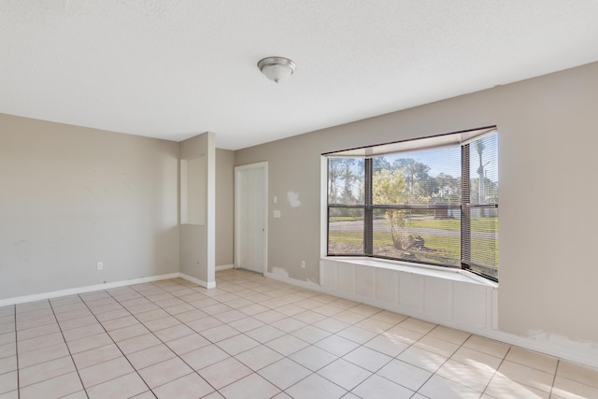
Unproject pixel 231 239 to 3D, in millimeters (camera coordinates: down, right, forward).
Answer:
(841, -1417, 6074)

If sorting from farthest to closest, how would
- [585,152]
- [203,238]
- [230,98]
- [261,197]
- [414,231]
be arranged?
1. [261,197]
2. [203,238]
3. [414,231]
4. [230,98]
5. [585,152]

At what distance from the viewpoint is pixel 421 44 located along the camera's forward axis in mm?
2098

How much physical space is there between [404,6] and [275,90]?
152 cm

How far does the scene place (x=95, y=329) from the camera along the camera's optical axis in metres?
3.11

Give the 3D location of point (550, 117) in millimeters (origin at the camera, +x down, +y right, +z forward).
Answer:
(-728, 2229, 2570)

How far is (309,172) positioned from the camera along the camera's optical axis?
15.3 ft

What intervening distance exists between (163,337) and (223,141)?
3.44m

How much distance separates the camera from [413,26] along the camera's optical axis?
1.89 m

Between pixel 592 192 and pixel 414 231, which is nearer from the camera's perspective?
pixel 592 192

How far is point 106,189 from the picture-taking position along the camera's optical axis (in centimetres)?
459

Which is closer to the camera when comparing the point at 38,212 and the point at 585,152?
the point at 585,152

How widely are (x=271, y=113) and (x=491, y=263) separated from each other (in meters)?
3.04

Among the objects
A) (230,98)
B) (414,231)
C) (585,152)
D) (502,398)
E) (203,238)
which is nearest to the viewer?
(502,398)

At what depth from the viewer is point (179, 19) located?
1.82 m

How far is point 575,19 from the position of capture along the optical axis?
182 centimetres

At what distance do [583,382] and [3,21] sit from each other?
4.72m

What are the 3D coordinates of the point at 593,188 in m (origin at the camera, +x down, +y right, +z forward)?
(-0.09, 2.40, 2.36)

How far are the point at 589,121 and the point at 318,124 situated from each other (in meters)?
2.85

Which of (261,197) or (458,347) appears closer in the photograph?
(458,347)

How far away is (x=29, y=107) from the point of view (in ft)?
11.5

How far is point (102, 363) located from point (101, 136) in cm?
349

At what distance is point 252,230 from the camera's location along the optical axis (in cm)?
586
